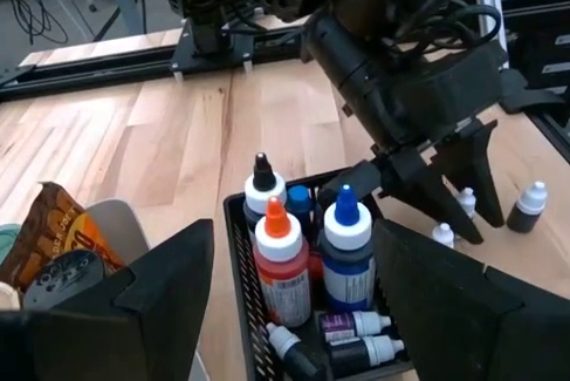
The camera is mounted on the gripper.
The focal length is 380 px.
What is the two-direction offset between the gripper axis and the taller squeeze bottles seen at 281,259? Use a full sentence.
The in-plane displacement from the gripper axis to the taller squeeze bottles seen at 281,259 amounts to 0.1 cm right and 6.6 cm down.
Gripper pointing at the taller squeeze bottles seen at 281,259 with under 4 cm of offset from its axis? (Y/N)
N
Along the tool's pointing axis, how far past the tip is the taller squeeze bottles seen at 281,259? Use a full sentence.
Moving straight along its axis, the tool tip reaches the level of the taller squeeze bottles seen at 281,259 after 9.3 cm.
